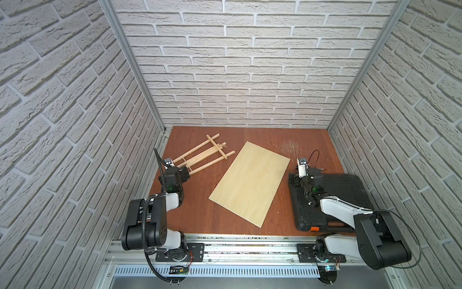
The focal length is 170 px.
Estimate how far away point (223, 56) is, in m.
0.886
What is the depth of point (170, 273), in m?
0.722
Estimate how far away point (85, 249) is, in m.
0.639
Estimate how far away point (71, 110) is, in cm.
56.8
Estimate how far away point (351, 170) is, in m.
1.035
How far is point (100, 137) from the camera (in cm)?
68.9
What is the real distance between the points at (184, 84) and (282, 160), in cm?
73.2
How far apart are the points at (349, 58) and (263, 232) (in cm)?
96.4
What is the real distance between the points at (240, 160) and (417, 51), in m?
0.886
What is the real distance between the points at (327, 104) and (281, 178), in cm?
57.1
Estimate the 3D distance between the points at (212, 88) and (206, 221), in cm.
73.0
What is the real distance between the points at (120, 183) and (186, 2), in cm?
84.7
